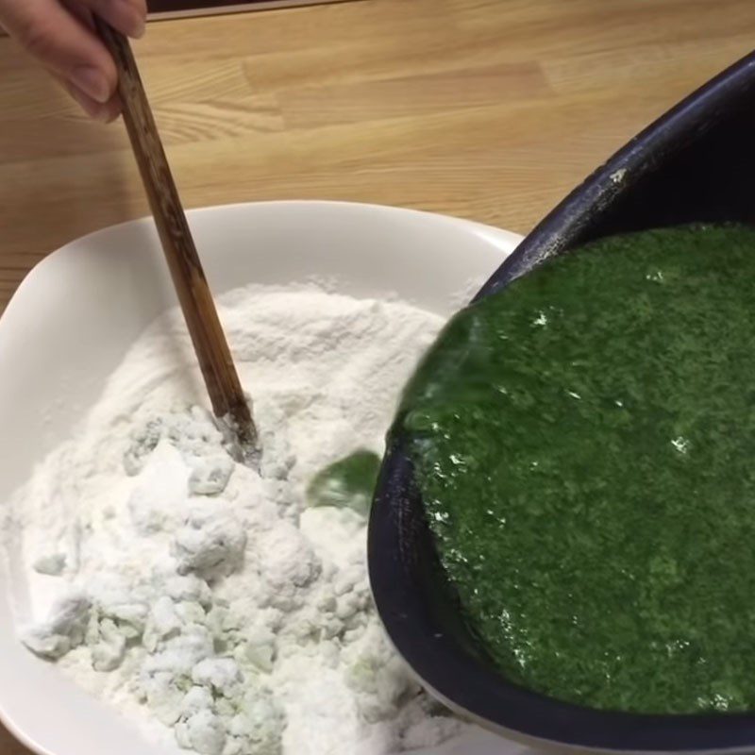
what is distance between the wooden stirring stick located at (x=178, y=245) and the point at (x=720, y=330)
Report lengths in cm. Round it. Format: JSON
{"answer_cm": 22}
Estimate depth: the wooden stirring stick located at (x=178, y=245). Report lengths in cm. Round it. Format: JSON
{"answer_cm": 75}
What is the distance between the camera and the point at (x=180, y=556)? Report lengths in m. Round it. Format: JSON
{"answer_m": 0.70}
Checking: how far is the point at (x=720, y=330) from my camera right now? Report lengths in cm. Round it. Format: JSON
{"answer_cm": 70}
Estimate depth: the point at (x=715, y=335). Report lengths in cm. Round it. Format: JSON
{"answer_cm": 70}
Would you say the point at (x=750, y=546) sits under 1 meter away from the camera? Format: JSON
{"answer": true}
